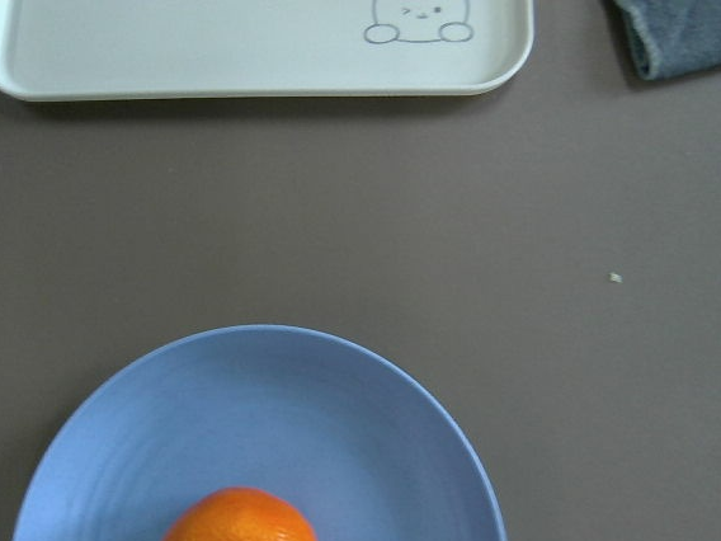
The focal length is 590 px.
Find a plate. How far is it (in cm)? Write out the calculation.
Location: (295, 413)
Edges: (38, 467), (481, 467)
Size in the image = 481 - 38 = 443 px
Real size: about 19.9 cm
Depth = focal length * real size / size in the image = 590 * 19.9 / 443 = 26.5 cm
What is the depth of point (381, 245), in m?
0.312
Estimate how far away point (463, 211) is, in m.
0.312
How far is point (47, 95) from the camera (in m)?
0.327
